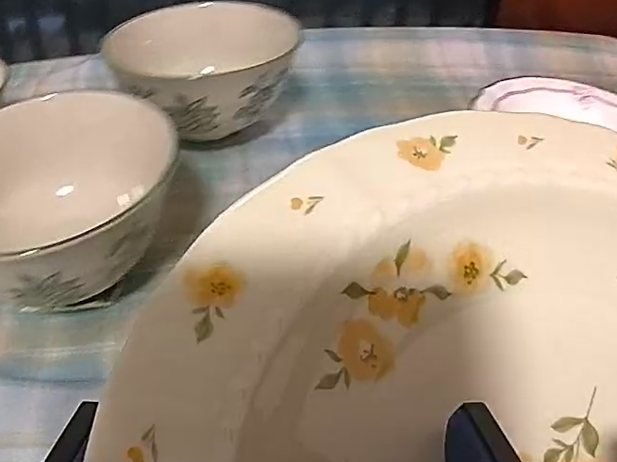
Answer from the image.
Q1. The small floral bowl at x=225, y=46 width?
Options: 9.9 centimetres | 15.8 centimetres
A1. 9.9 centimetres

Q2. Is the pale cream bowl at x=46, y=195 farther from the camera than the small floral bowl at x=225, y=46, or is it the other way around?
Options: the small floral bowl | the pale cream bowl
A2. the small floral bowl

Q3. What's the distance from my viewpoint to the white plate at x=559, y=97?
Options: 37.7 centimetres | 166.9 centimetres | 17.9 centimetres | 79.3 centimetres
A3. 37.7 centimetres

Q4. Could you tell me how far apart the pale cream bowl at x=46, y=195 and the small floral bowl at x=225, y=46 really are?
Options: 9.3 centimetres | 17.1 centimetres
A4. 17.1 centimetres

